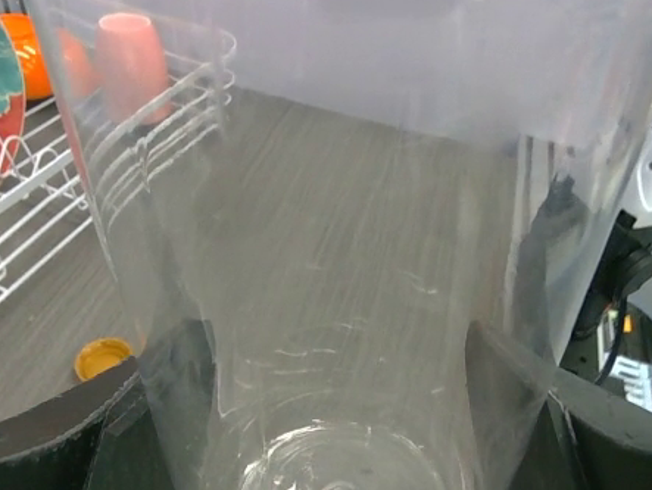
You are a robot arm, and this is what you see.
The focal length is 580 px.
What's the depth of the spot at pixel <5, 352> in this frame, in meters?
0.437 m
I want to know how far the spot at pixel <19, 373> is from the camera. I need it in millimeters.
426 mm
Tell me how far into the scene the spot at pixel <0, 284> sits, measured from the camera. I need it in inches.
18.8 in
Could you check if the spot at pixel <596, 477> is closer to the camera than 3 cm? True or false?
false
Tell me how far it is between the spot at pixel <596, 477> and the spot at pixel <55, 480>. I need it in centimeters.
6.5 cm
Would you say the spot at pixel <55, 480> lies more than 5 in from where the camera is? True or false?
false
